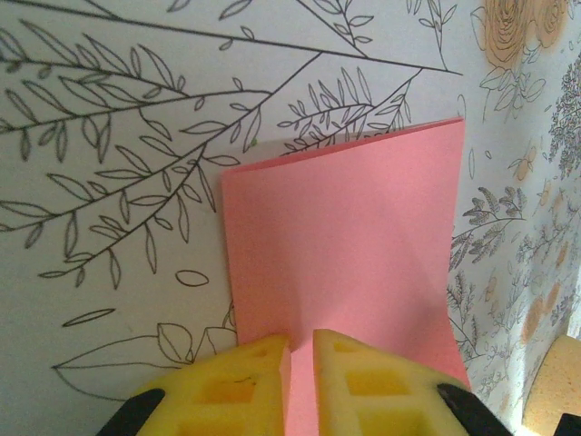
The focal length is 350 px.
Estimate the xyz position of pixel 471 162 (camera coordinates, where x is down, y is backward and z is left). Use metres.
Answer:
(-0.022, -0.136, -0.069)

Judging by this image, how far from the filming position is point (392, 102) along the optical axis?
3.83 inches

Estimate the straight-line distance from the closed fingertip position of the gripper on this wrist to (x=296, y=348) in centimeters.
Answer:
0.1

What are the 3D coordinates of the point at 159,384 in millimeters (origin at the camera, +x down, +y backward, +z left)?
(32, -68, 26)

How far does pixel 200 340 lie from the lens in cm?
7.6

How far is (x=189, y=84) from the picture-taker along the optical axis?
62 mm

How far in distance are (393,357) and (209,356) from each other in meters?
0.040

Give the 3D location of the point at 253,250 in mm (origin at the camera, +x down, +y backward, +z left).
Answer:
(7, -78, 9)

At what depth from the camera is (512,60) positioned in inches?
5.38

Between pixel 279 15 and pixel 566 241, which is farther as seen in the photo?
pixel 566 241

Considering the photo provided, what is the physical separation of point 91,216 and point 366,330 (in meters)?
0.088

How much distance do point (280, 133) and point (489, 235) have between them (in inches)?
5.22

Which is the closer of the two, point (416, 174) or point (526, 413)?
point (416, 174)

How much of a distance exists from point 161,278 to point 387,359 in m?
0.048

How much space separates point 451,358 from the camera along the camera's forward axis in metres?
0.163

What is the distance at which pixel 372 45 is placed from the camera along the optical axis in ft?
0.287

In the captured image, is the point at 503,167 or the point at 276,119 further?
the point at 503,167

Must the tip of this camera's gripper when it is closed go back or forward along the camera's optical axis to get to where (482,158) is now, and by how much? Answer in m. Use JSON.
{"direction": "forward", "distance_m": 0.047}

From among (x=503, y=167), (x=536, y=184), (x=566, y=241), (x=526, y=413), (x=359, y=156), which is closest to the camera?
(x=359, y=156)

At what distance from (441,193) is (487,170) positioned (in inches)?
1.50

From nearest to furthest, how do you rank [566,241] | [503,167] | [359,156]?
1. [359,156]
2. [503,167]
3. [566,241]

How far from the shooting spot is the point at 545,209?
0.209 m

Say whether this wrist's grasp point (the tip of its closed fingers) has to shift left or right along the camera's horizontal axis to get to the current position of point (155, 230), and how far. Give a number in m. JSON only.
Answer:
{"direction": "left", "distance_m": 0.027}

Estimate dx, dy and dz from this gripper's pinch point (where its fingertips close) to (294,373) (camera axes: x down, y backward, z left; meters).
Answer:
(0.007, -0.001, 0.002)

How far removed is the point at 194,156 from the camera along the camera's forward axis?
0.215 feet

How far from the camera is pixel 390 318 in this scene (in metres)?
0.122

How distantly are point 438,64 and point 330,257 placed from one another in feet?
0.223
